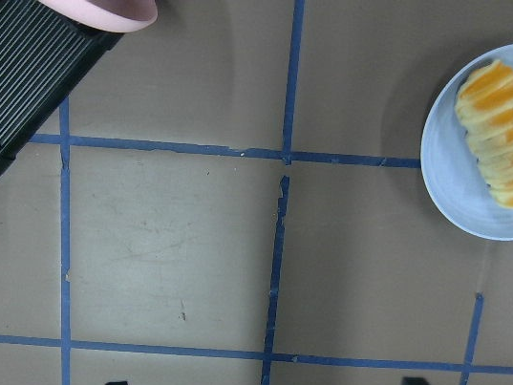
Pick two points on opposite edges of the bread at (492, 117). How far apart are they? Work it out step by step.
True size ≈ 13.4 cm
Edges: (492, 62), (492, 196)
Size in the image = 196 - 62 = 134 px
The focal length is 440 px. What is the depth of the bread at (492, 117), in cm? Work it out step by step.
Distance = focal length * true size / size in the image = 440 * 13.4 / 134 = 44.0 cm
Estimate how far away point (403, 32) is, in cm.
45.3
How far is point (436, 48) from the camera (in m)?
0.457
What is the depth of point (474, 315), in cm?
52.0
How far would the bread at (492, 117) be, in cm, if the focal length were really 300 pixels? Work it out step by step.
Distance = focal length * true size / size in the image = 300 * 13.4 / 134 = 30.0 cm
